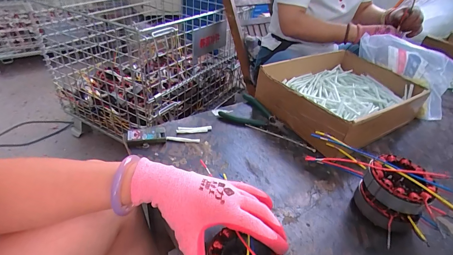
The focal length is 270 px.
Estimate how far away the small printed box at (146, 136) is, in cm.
49.0
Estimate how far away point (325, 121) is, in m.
0.594
